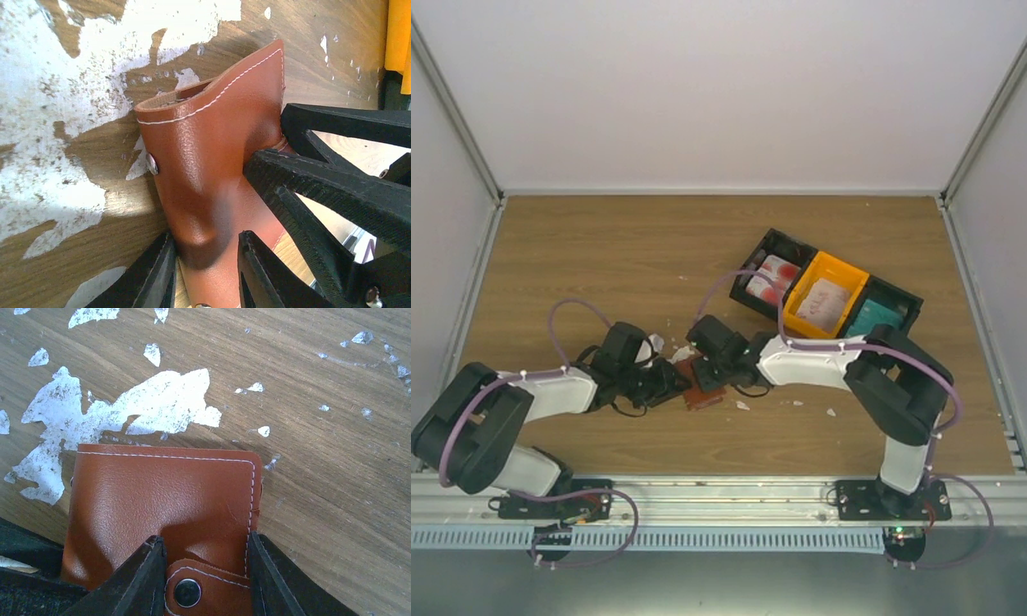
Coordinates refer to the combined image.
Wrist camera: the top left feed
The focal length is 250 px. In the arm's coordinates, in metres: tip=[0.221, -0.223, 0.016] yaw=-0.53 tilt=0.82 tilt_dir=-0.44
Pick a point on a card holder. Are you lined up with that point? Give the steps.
Card holder: at (205, 148)
Spot straight below the gripper: (206, 247)
Offset right in the picture ≈ -0.005 m
Offset up in the picture ≈ 0.041 m
Picture right, in the arm's axes = (cos(yaw), sin(yaw)) = (cos(-0.53), sin(-0.53)) = (0.863, -0.506)
Picture up, in the arm's axes = (-sin(yaw), cos(yaw)) = (0.506, 0.863)
Move = offset right * picture right + offset up * picture up = -0.005 * (0.863, -0.506) + 0.041 * (0.506, 0.863) = (0.016, 0.038) m
Target = tip + move = (0.221, -0.223) + (0.016, 0.038) = (0.237, -0.185) m
Distance to move = sqrt(0.016^2 + 0.038^2) = 0.041 m
Lined up (within 0.02 m)? 0.041 >= 0.02, so no
